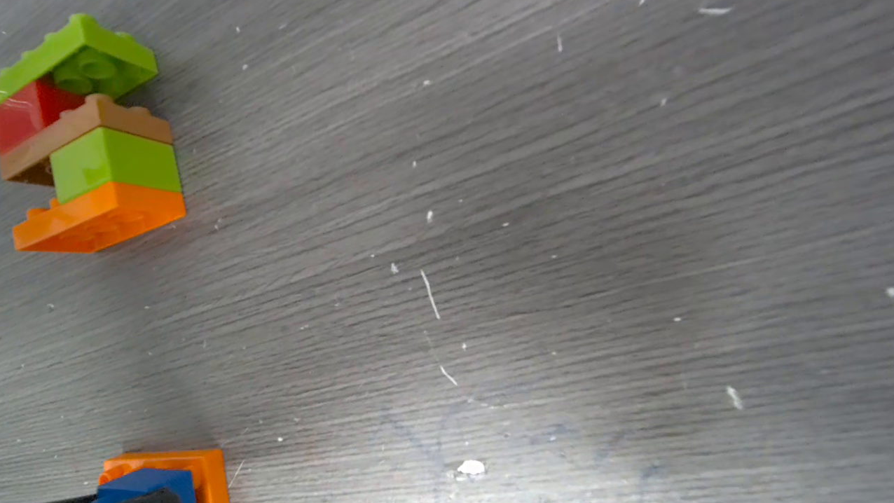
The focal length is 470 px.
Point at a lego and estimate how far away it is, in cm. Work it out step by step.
Pixel: (86, 224)
Edge pixels: (14, 244), (178, 193)
Size in the image = sqrt((178 - 14)^2 + (244 - 193)^2) = 172 px
True size ≈ 7.1 cm
Depth = focal length * true size / size in the image = 470 * 7.1 / 172 = 19.4 cm
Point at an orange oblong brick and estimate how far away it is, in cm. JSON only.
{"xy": [202, 464], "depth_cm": 19.4}
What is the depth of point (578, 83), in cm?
13.9
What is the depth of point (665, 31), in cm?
13.0
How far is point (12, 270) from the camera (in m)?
0.254
